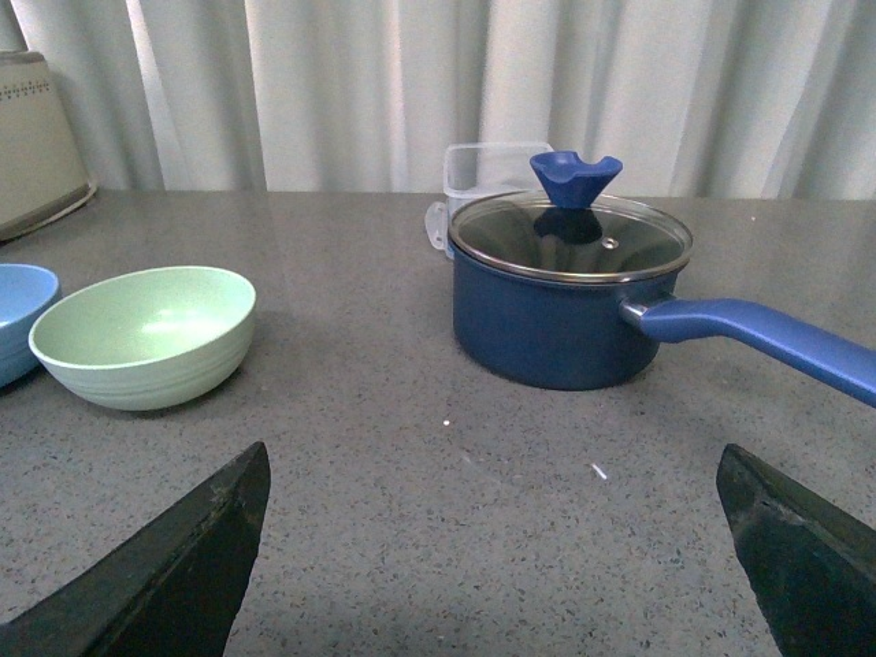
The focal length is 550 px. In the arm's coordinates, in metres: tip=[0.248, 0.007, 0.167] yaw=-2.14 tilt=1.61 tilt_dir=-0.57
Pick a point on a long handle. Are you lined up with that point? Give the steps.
Long handle: pixel (841, 363)
Going straight down, the gripper lands: below the image
Gap right in the image ≈ 0.167 m
Gap up in the image ≈ 0.126 m
Image right, in the arm's axes = (cos(yaw), sin(yaw)) = (cos(-2.14), sin(-2.14)) = (-0.539, -0.842)
Image up, in the arm's axes = (-sin(yaw), cos(yaw)) = (0.842, -0.539)
Move = gap right × image right + gap up × image up = 0.167 × (-0.539, -0.842) + 0.126 × (0.842, -0.539) = (0.016, -0.209) m
Goal = tip + move = (0.248, 0.007) + (0.016, -0.209) = (0.264, -0.202) m
Length of the move = √(0.016² + (-0.209)²) = 0.210 m
Lined up (within 0.02 m)? 0.210 ≥ 0.02, so no
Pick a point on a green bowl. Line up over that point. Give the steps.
Green bowl: pixel (141, 341)
Going straight down, the gripper lands: below the image
Gap right in the image ≈ -0.234 m
Gap up in the image ≈ 0.278 m
Image right, in the arm's axes = (cos(yaw), sin(yaw)) = (cos(-2.14), sin(-2.14)) = (-0.539, -0.842)
Image up, in the arm's axes = (-sin(yaw), cos(yaw)) = (0.842, -0.539)
Move = gap right × image right + gap up × image up = -0.234 × (-0.539, -0.842) + 0.278 × (0.842, -0.539) = (0.360, 0.047) m
Goal = tip + move = (0.248, 0.007) + (0.360, 0.047) = (0.608, 0.054) m
Length of the move = √(0.360² + 0.047²) = 0.363 m
Lined up to begin with (within 0.02 m)? 0.363 ≥ 0.02, so no
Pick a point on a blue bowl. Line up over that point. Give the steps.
Blue bowl: pixel (29, 288)
Going straight down, the gripper lands: below the image
Gap right in the image ≈ -0.319 m
Gap up in the image ≈ 0.298 m
Image right, in the arm's axes = (cos(yaw), sin(yaw)) = (cos(-2.14), sin(-2.14)) = (-0.539, -0.842)
Image up, in the arm's axes = (-sin(yaw), cos(yaw)) = (0.842, -0.539)
Move = gap right × image right + gap up × image up = -0.319 × (-0.539, -0.842) + 0.298 × (0.842, -0.539) = (0.423, 0.108) m
Goal = tip + move = (0.248, 0.007) + (0.423, 0.108) = (0.671, 0.115) m
Length of the move = √(0.423² + 0.108²) = 0.437 m
Lined up to begin with (within 0.02 m)? 0.437 ≥ 0.02, so no
